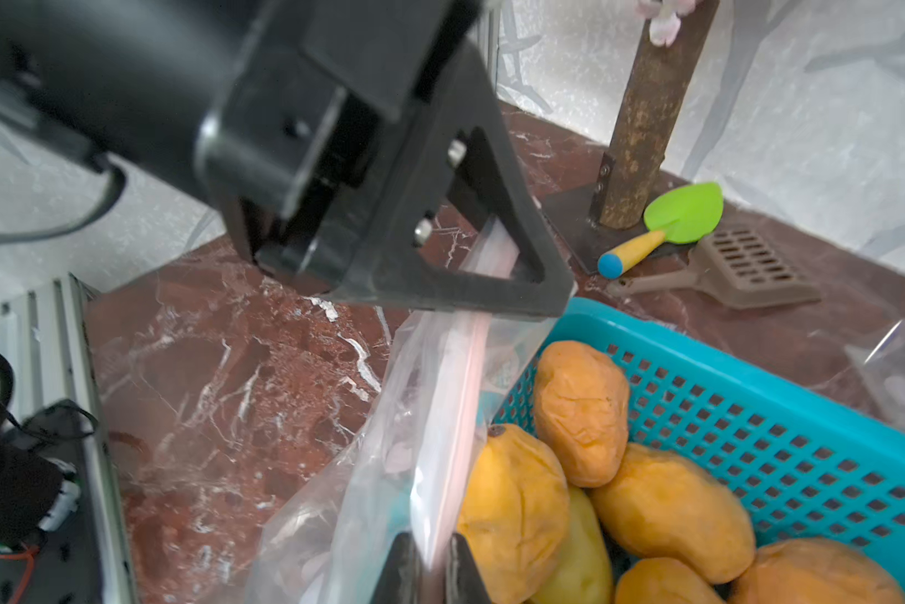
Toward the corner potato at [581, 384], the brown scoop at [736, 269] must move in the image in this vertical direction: down.
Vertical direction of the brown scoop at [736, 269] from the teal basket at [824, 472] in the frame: up
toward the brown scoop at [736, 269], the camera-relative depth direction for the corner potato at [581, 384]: farther
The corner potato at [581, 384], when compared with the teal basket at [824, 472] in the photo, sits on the left.
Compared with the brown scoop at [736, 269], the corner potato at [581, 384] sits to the left in the photo.
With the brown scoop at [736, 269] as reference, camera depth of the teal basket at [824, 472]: closer.
